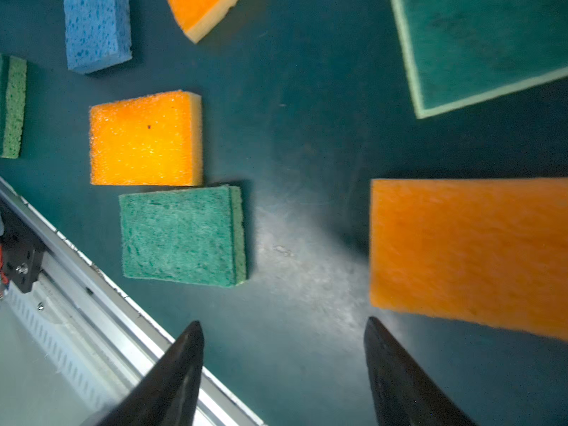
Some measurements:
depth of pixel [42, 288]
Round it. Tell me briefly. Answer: Pixel [42, 288] sits 0.30 m from the camera.
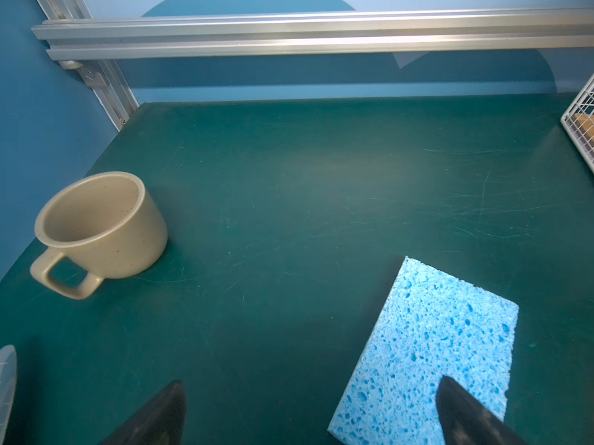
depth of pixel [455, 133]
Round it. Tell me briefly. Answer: Pixel [455, 133] sits 0.29 m from the camera.
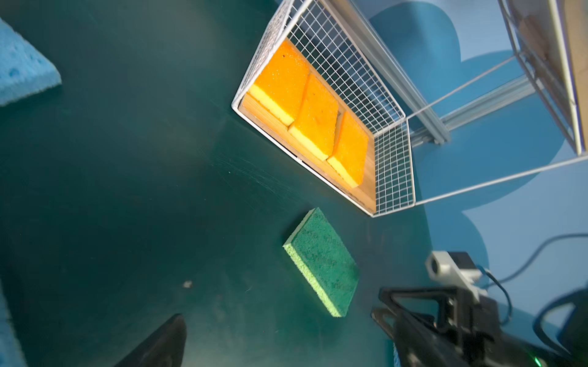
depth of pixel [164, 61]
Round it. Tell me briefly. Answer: Pixel [164, 61] sits 0.20 m from the camera.
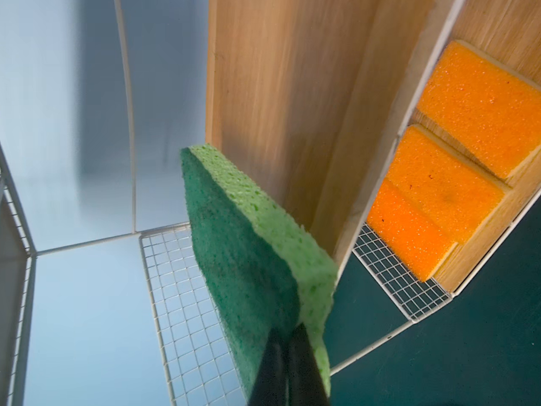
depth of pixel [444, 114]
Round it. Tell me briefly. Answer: Pixel [444, 114] sits 0.29 m from the camera.
